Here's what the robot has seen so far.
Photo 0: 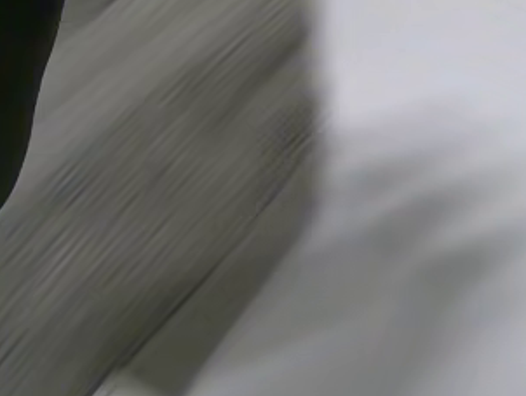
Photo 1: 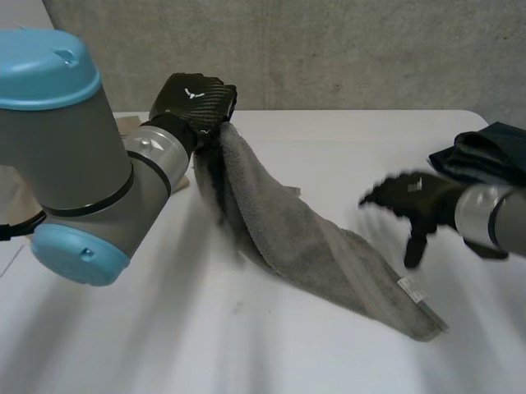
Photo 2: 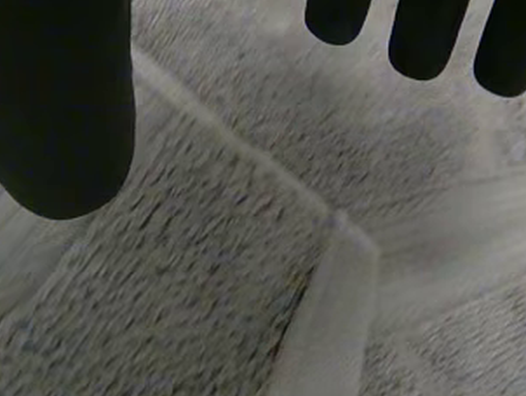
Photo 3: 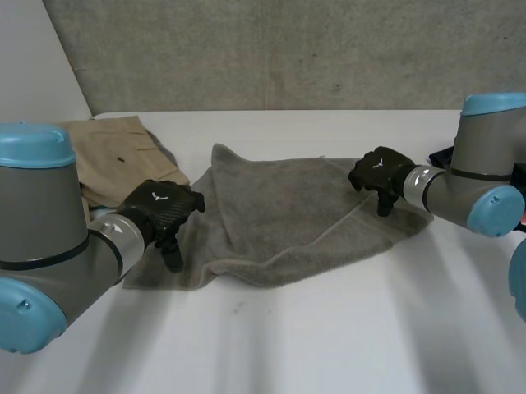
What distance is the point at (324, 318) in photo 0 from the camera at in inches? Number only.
8.9
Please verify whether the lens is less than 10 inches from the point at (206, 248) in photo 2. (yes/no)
yes
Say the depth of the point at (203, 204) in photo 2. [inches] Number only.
6.8
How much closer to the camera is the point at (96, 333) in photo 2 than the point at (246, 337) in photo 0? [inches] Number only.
2.7
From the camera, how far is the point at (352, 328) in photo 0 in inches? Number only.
8.9
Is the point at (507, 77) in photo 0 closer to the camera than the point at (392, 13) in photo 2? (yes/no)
no
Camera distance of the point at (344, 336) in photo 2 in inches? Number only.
6.9
